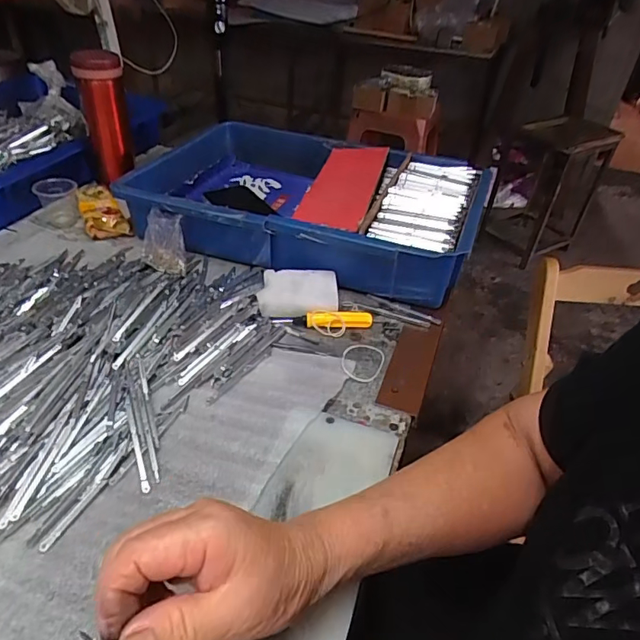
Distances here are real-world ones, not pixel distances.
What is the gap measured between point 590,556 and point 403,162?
549 millimetres

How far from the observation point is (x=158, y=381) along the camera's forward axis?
17.32 inches

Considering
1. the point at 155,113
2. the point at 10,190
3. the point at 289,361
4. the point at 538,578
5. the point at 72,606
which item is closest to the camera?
the point at 538,578

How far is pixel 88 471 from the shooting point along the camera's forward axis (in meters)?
0.37

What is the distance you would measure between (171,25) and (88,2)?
25.8 centimetres

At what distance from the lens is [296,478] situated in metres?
0.37

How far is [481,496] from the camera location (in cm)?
30.8

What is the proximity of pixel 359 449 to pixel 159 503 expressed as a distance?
15.4 centimetres

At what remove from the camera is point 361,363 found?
0.48 m

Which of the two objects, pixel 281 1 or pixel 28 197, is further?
pixel 281 1

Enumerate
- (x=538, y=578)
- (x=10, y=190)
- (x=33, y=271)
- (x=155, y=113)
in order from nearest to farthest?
(x=538, y=578) < (x=33, y=271) < (x=10, y=190) < (x=155, y=113)

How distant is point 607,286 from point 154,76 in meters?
1.84

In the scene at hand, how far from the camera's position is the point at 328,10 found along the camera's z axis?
152.2 centimetres

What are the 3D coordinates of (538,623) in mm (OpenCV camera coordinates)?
(108, 150, 247)

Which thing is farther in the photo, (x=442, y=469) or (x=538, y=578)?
(x=442, y=469)

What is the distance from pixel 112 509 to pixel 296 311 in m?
0.25

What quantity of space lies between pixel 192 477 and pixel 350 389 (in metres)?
0.16

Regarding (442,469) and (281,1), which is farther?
(281,1)

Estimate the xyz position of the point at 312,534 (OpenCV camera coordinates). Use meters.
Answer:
(-0.004, 0.114, 0.265)

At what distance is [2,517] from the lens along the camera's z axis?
337 millimetres

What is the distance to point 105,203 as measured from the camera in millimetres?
642

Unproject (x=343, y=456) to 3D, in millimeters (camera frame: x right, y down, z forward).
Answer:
(18, 108, 393)

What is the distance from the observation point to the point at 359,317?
51.5 centimetres
